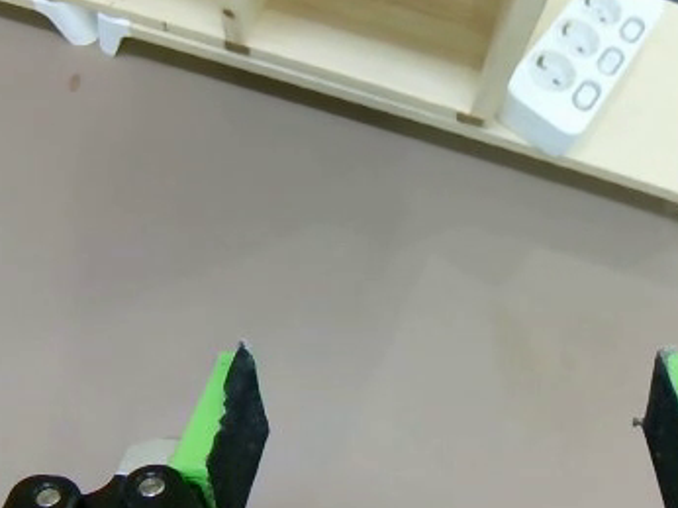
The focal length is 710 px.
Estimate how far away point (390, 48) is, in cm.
54.7
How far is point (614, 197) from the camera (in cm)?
60.2
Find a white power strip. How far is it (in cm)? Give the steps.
Position in the image: (563, 85)
Opposite edges: (549, 28), (619, 78)
Size in the image = sqrt((619 - 549)^2 + (78 - 28)^2) = 86 px
Physical size ≈ 7.0 cm
Distance from the camera = focal length * physical size / size in the image = 710 * 7.0 / 86 = 57.8 cm
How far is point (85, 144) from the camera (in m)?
0.55
